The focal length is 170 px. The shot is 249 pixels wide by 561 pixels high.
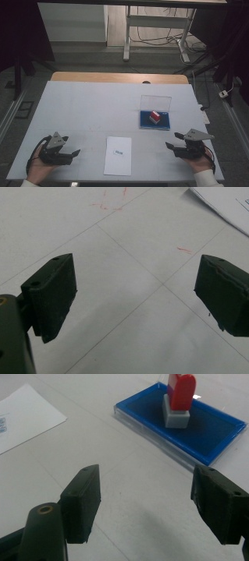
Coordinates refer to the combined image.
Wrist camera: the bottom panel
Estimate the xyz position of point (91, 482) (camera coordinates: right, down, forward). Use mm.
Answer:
(-16, 7, 83)

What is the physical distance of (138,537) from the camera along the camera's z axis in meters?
0.13

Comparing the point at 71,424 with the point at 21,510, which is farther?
the point at 71,424

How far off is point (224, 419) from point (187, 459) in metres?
0.07

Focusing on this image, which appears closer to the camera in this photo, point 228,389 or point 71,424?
point 71,424

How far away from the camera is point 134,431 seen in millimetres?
206

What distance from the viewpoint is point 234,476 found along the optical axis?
0.16 m

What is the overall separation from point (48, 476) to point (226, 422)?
0.20 meters

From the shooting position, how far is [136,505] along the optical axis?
0.489 feet

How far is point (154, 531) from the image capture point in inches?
5.33

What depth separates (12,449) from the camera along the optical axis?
194mm

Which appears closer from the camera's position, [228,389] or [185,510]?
[185,510]

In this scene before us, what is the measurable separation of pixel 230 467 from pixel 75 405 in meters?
0.21

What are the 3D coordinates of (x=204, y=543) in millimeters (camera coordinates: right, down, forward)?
(62, 59, 128)

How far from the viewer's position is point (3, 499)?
157mm

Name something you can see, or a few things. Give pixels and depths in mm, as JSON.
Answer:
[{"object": "shallow blue tray", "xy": [207, 435], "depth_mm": 176}]

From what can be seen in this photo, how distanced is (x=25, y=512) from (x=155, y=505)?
11.4 centimetres

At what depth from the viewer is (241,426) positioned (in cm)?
18.1
